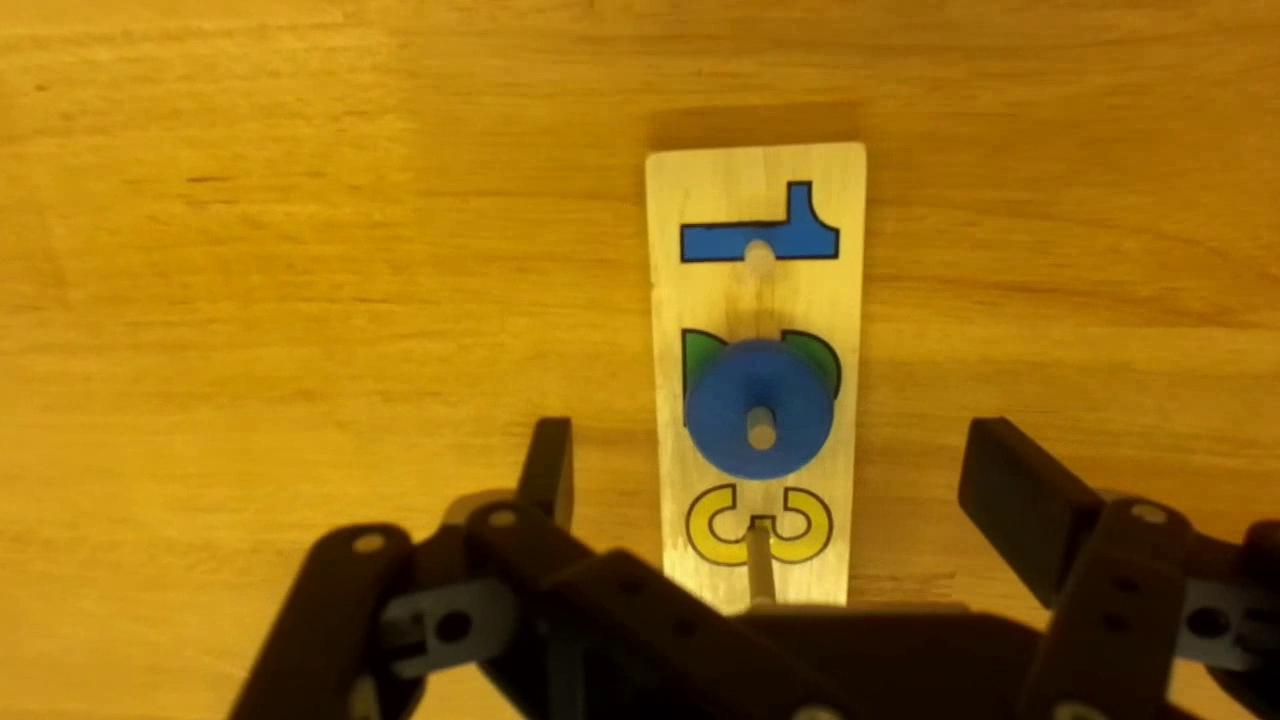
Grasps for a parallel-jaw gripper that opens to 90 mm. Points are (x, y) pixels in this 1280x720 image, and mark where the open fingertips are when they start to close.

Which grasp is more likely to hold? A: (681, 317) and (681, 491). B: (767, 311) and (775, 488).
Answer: B

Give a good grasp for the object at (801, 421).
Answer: [[646, 414], [875, 393]]

